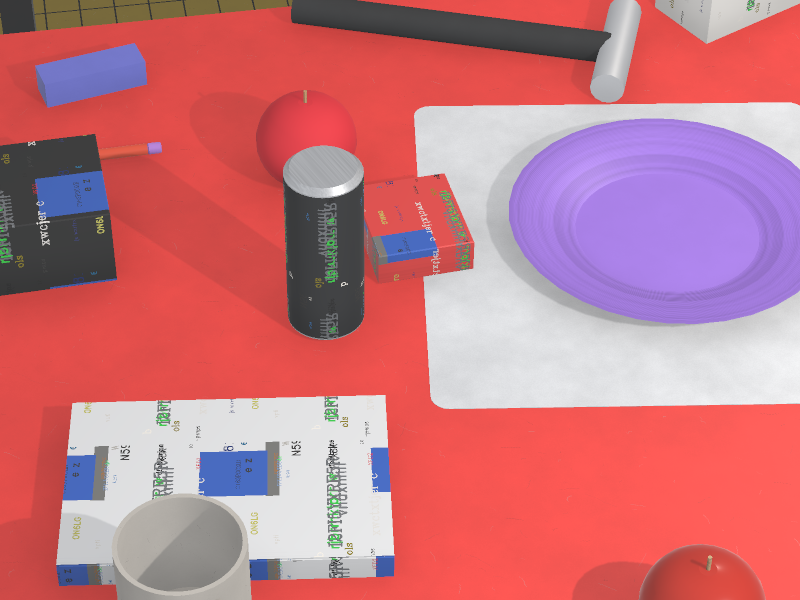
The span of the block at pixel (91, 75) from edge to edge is 3 centimetres.
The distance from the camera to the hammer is 169 centimetres.
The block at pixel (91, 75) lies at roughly 164 centimetres from the camera.
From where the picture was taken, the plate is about 154 centimetres away.
